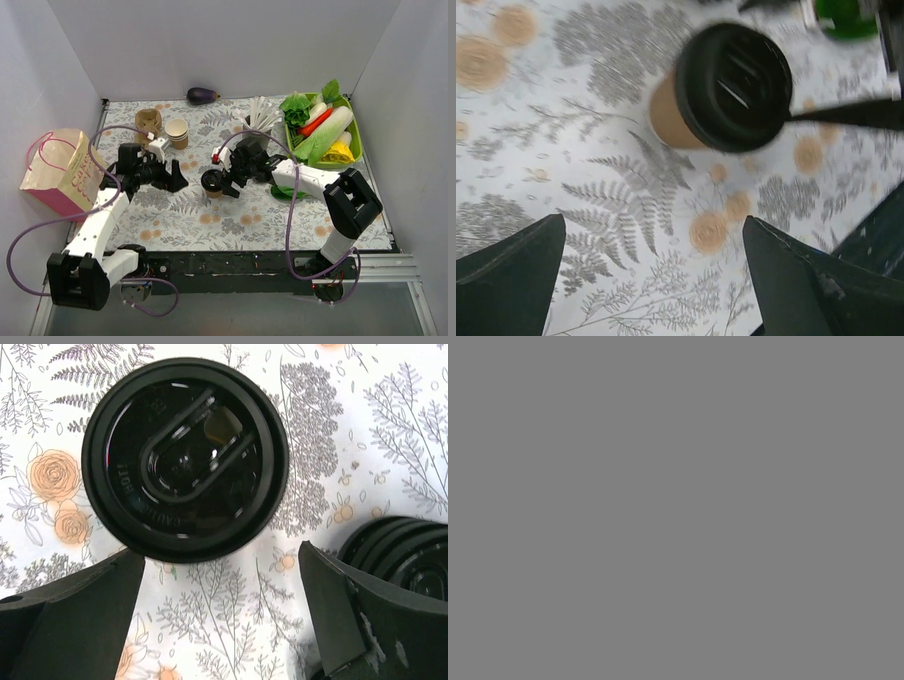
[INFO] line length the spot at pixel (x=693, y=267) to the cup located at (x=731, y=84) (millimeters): 175
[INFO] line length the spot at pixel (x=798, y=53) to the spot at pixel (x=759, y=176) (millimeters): 145
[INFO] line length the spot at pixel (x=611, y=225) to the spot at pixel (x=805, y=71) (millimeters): 270
